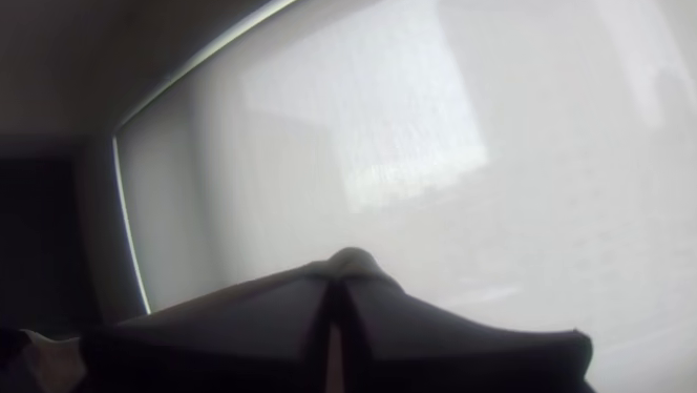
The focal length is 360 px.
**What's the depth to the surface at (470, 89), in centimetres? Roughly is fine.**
about 65 cm

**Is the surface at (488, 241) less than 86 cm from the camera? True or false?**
true

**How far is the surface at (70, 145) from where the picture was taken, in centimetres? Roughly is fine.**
about 133 cm

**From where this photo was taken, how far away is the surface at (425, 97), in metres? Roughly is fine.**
about 0.69 m

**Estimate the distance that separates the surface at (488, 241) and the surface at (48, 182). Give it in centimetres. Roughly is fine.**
about 192 cm

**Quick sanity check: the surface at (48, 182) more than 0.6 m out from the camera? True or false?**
true

